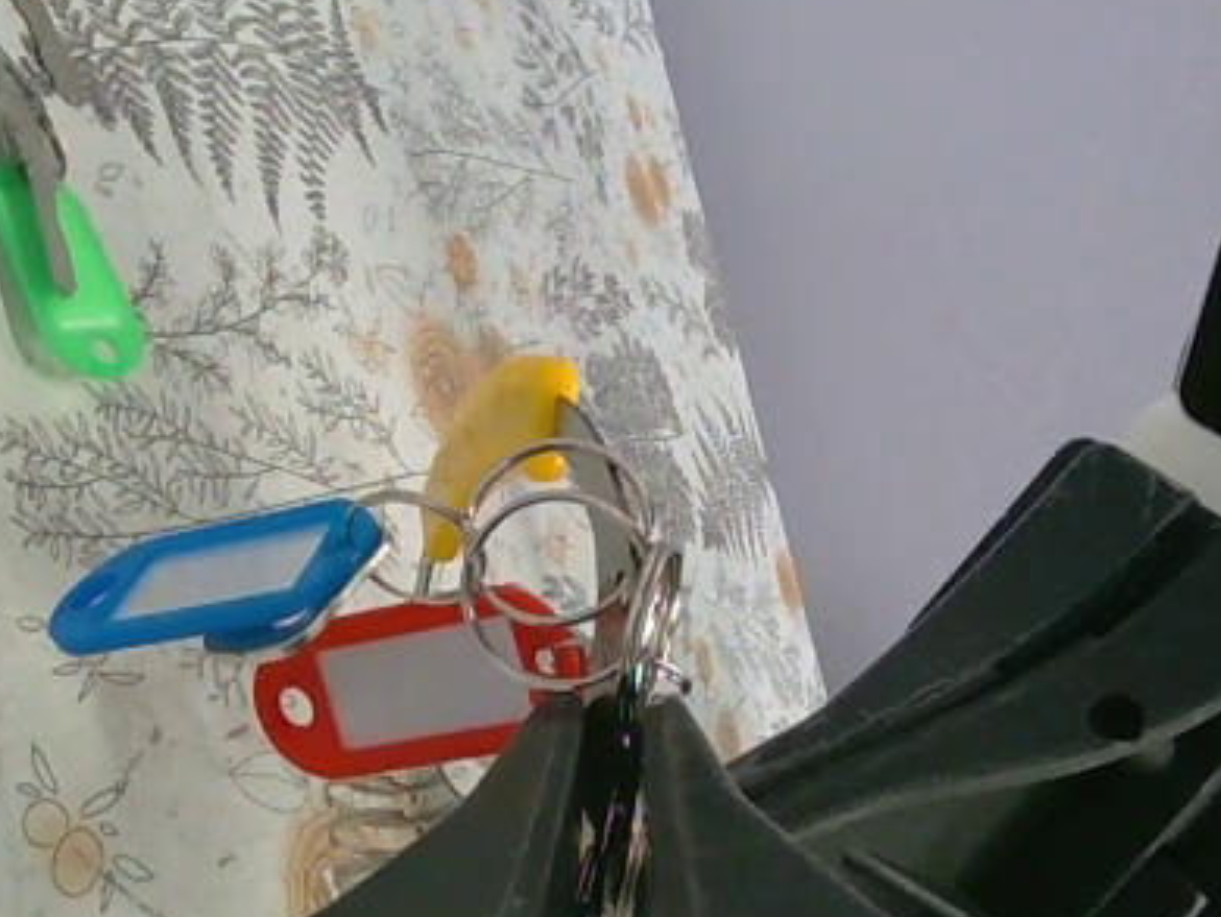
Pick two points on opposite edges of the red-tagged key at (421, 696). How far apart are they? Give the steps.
Actual size: about 2.2 cm
Opposite edges: (405, 606), (435, 766)
Size in pixels = sqrt((435 - 405)^2 + (766 - 606)^2) = 163 px
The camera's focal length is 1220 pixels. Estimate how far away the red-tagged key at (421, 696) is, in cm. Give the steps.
Depth = focal length * actual size / size in pixels = 1220 * 2.2 / 163 = 16.5 cm
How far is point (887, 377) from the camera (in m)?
0.762
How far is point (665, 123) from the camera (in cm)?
69.7
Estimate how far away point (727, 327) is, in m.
0.723
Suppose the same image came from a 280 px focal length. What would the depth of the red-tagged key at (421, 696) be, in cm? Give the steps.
Depth = focal length * actual size / size in pixels = 280 * 2.2 / 163 = 3.8 cm
